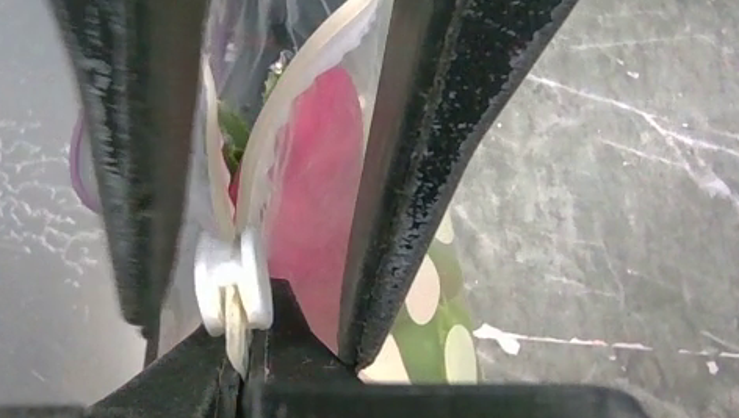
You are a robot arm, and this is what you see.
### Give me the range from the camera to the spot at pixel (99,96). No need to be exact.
around 75 mm

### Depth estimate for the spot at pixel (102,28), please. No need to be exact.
around 69 mm

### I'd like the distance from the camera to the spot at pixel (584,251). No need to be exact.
around 479 mm

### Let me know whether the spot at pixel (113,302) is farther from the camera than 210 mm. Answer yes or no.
yes

